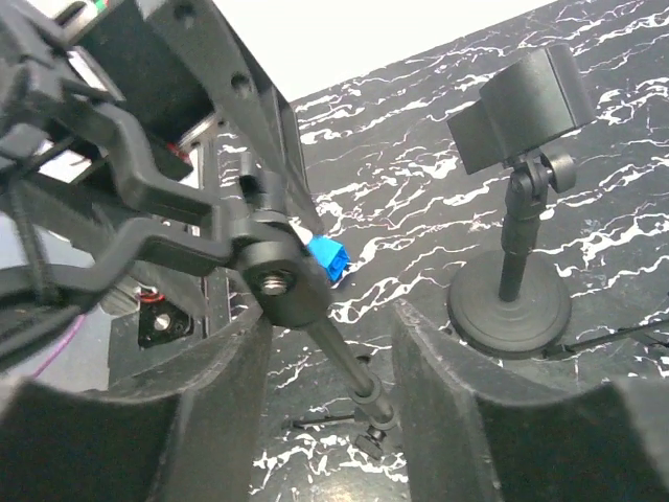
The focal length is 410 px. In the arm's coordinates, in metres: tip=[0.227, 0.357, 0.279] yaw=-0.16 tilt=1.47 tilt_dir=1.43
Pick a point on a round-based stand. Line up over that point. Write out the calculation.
Round-based stand: at (509, 329)
Spot straight below the gripper: (330, 309)
Offset right in the picture ≈ 0.103 m
Offset up in the picture ≈ 0.084 m, after correcting for the viewing angle (in raw pixels, the point is below the landing spot)
Picture right, in the arm's axes = (cos(yaw), sin(yaw)) = (cos(-0.16), sin(-0.16)) = (0.987, -0.159)
Picture up, in the arm's axes = (-sin(yaw), cos(yaw)) = (0.159, 0.987)
Move = offset right × picture right + offset up × picture up = 0.103 × (0.987, -0.159) + 0.084 × (0.159, 0.987) = (0.115, 0.067) m
Goal = tip + move = (0.227, 0.357) + (0.115, 0.067) = (0.342, 0.424) m
Length of the move = √(0.115² + 0.067²) = 0.133 m
Already lined up (within 0.02 m)? 0.133 ≥ 0.02, so no
